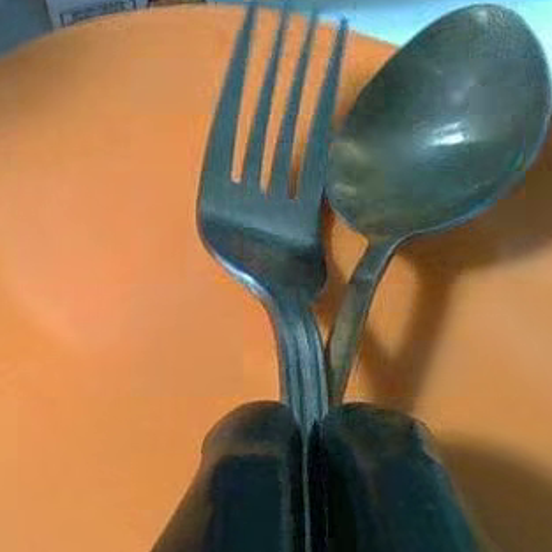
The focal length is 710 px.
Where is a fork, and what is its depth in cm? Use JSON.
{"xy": [261, 228], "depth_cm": 13.2}
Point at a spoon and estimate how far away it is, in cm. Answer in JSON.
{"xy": [445, 129], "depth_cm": 13.7}
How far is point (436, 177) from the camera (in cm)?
13.5
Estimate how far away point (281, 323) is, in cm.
11.9
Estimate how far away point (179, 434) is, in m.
0.112
